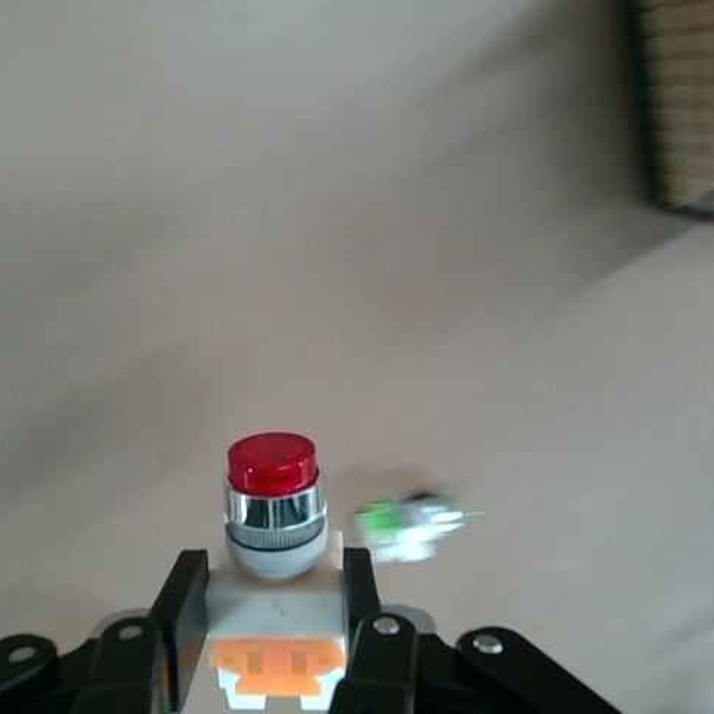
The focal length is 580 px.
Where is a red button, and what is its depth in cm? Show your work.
Position in the image: (271, 464)
Endpoints: (229, 464), (316, 464)
Size in pixels = 316 - 229 = 87 px
Actual size ≈ 2.2 cm
Distance from the camera = focal length × actual size / size in pixels = 580 × 2.2 / 87 = 14.7 cm
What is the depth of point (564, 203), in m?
0.353
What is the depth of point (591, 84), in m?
0.327
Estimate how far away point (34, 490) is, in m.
0.339
